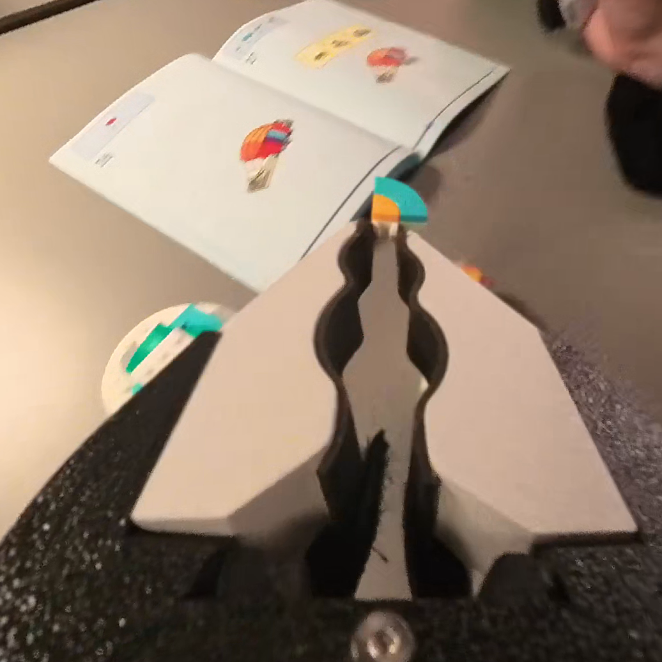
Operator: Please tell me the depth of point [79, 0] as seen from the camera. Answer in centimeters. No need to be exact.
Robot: Looks like 40cm.
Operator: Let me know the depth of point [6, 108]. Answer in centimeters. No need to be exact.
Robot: It's 33cm away.
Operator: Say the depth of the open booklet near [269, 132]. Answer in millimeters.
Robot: It's 287mm away.
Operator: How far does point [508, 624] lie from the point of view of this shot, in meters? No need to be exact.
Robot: It's roughly 0.05m from the lens.
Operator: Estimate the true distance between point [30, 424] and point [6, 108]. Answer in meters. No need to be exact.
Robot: About 0.22m.
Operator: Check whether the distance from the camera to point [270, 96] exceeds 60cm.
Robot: No
